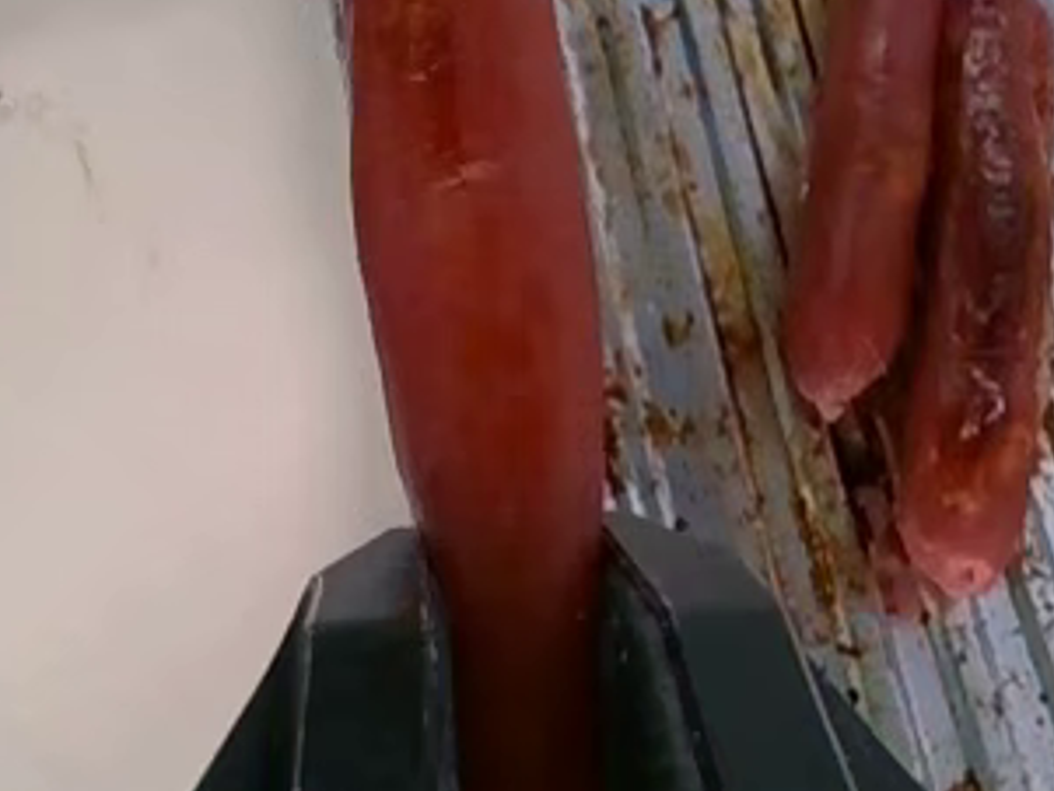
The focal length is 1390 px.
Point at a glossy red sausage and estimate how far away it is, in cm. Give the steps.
Location: (975, 407)
Edge pixels: (931, 283), (1052, 295)
Apparent size = √((1052 - 931)² + (295 - 283)²) = 122 px
Actual size ≈ 1.7 cm
Distance = focal length · actual size / apparent size = 1390 · 1.7 / 122 = 19.4 cm
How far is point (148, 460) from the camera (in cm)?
19.3
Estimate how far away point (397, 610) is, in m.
0.081
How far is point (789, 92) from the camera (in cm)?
21.7
